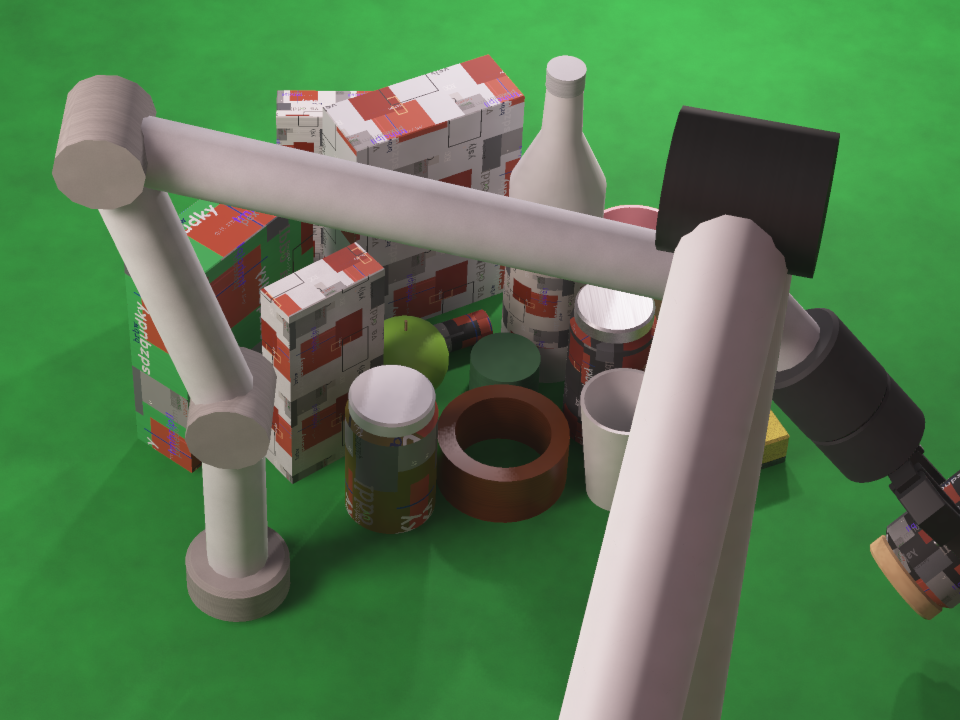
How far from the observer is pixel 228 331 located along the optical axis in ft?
6.181

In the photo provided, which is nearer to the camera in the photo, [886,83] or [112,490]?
[112,490]

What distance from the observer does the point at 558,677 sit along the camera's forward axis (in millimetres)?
2025

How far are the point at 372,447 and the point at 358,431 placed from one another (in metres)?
0.016

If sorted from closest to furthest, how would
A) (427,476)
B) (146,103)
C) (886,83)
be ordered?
(146,103)
(427,476)
(886,83)

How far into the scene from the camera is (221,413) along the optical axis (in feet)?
6.219

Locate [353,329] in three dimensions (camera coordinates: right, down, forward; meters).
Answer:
(-0.097, -0.023, 2.080)

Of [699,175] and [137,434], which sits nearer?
[699,175]

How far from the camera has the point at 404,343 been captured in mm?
2177

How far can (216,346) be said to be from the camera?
187.3 cm

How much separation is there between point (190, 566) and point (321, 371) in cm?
18.0

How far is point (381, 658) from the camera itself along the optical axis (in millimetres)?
2032

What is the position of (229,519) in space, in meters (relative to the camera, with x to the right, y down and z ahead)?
(-0.183, 0.116, 1.989)

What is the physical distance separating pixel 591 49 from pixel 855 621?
707 millimetres

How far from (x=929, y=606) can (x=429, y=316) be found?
51.9 cm

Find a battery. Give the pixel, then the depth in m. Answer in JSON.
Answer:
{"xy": [465, 330], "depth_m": 2.248}

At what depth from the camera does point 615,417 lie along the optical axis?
7.027ft

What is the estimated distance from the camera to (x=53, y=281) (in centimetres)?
230.4
